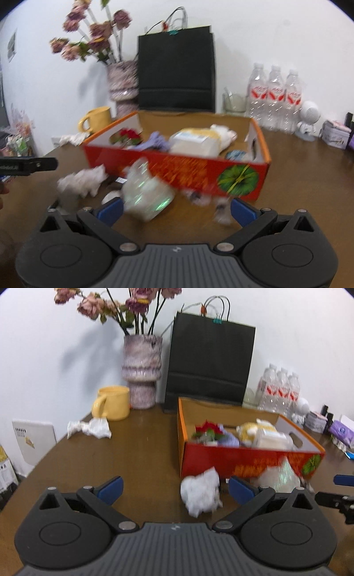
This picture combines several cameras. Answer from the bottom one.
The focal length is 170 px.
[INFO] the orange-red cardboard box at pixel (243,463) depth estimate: 250mm
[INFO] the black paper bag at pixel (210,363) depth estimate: 464mm
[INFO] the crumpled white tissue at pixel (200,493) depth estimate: 198mm
